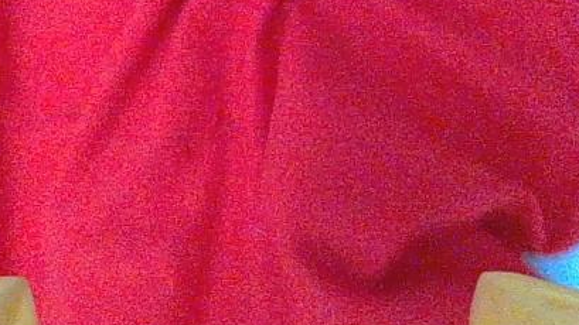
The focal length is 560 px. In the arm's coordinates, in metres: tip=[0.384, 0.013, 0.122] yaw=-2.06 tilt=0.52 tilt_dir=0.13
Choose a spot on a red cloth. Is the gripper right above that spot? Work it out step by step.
Red cloth: at (244, 51)
Spot straight below the gripper: (348, 180)
Offset right in the image ≈ -0.037 m
Offset up in the image ≈ 0.047 m
Image right, in the arm's axes = (cos(yaw), sin(yaw)) = (cos(-2.06), sin(-2.06)) = (-0.470, -0.883)
Image up, in the arm's axes = (-sin(yaw), cos(yaw)) = (0.883, -0.470)
Move = offset right × image right + offset up × image up = -0.037 × (-0.470, -0.883) + 0.047 × (0.883, -0.470) = (0.059, 0.011) m
New position = tip + move = (0.384, 0.013) + (0.059, 0.011) = (0.443, 0.024) m
Distance to move = √(0.059² + 0.011²) = 0.060 m
Lined up (within 0.02 m)? 0.060 ≥ 0.02, so no
